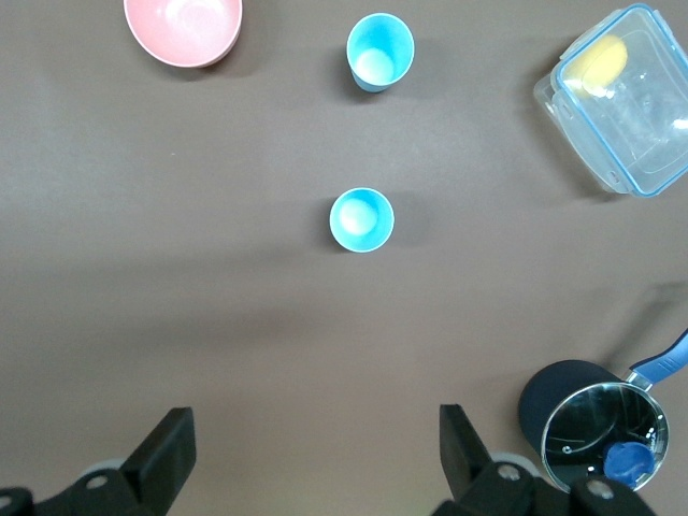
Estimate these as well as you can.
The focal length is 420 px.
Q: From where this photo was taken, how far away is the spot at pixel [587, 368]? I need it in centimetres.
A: around 59.9 cm
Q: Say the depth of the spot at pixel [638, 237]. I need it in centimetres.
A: around 59.4 cm
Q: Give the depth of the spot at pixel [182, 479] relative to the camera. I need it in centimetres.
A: around 13.7 cm
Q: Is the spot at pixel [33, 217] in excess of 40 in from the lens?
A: no
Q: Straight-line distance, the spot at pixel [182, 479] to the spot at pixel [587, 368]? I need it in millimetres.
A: around 619 mm
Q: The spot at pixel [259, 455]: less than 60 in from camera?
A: yes
